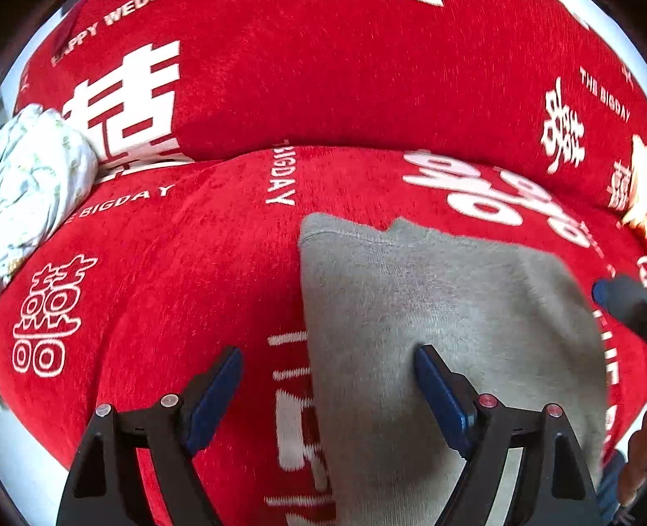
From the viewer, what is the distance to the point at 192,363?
0.159 meters

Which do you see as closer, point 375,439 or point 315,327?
point 375,439

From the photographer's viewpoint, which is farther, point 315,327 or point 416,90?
point 416,90

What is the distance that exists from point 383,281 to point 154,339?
18.6 centimetres

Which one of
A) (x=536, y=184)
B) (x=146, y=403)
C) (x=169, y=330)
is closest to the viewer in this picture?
(x=146, y=403)

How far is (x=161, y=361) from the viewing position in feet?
0.525

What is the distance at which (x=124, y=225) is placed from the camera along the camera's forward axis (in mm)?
280

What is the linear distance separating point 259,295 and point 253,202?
136 millimetres

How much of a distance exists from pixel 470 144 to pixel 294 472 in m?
0.501

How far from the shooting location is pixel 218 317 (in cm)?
18.2

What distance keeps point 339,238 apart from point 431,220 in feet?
0.466

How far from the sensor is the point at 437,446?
0.084 metres

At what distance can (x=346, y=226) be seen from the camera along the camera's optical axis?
184mm

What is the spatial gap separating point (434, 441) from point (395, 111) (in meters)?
0.402

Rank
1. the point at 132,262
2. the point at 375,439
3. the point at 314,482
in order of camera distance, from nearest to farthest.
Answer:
the point at 375,439, the point at 314,482, the point at 132,262

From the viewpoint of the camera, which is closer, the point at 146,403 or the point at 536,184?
the point at 146,403

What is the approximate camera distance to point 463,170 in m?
0.370

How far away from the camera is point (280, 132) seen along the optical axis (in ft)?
1.233

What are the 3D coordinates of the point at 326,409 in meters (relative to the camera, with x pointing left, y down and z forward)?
(-0.001, 0.067, 0.104)

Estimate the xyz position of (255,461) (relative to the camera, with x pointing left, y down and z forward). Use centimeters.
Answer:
(4.4, 12.3, 12.1)

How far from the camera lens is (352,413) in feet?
0.323

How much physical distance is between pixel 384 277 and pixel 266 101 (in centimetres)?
33.8

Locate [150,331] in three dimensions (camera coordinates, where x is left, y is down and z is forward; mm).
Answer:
(149, 56, 178)
